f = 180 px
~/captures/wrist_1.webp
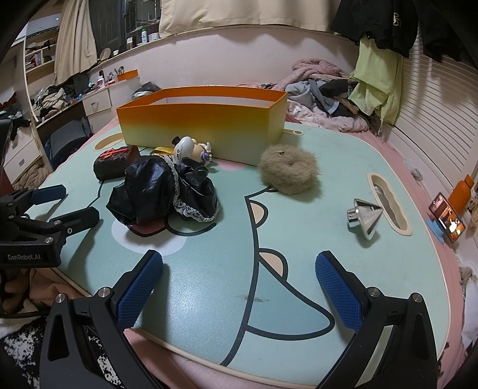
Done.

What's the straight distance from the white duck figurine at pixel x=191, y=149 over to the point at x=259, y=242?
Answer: They're about 0.114 meters apart.
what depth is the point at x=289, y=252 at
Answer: Looks like 0.121 meters.
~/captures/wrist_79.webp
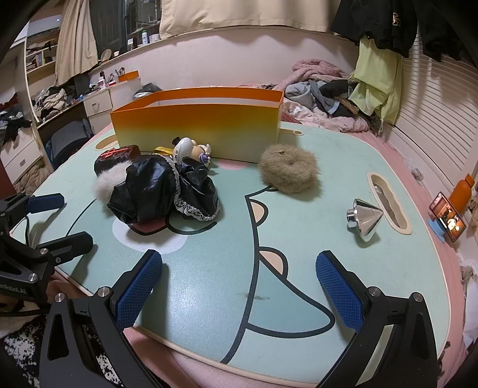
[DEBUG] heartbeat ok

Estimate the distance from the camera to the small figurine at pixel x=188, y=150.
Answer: Somewhere near 0.175 meters.
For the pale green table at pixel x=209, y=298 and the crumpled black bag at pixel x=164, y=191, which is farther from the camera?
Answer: The crumpled black bag lies farther out.
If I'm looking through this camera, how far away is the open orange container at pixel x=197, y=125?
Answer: The depth is 0.187 meters.
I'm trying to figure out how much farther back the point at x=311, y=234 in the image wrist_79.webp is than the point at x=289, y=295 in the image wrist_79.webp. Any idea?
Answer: Roughly 0.034 meters farther from the camera.
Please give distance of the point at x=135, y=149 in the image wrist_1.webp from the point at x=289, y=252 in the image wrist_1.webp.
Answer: Just about 0.200 meters.
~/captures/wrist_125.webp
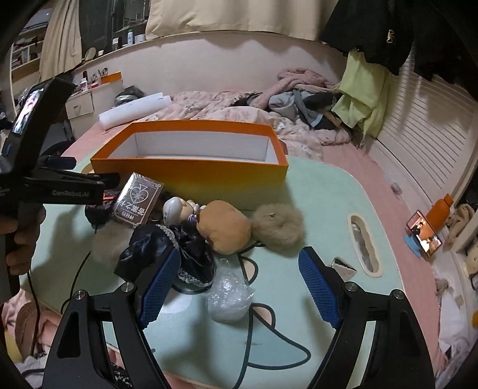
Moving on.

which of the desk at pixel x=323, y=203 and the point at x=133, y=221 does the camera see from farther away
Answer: It would be the desk at pixel x=323, y=203.
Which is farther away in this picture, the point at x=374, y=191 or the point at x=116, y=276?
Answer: The farther one is the point at x=374, y=191.
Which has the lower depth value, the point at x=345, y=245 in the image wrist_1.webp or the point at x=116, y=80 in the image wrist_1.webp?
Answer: That's the point at x=345, y=245 in the image wrist_1.webp.
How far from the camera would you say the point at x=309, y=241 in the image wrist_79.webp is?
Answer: The point at x=309, y=241 in the image wrist_79.webp sits about 0.126 meters away.
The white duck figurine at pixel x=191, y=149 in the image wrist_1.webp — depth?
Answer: I'd estimate 0.178 meters.
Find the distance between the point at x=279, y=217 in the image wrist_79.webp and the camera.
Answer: About 0.145 meters.
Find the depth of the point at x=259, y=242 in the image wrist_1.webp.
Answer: Maybe 0.127 meters.
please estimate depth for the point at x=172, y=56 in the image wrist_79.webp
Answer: About 1.097 meters.
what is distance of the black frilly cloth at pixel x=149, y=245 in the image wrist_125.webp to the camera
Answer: Roughly 0.122 meters from the viewpoint.
